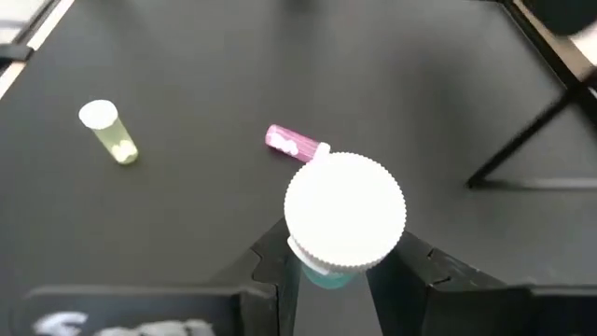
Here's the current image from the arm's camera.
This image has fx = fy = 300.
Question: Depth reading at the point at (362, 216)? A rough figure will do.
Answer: about 6 centimetres

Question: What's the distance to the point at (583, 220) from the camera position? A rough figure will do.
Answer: about 30 centimetres

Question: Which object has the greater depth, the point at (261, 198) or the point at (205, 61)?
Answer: the point at (205, 61)

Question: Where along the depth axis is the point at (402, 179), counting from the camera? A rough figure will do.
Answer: about 31 centimetres

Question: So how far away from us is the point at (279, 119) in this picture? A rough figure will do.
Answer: about 34 centimetres

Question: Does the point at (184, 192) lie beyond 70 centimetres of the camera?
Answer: no

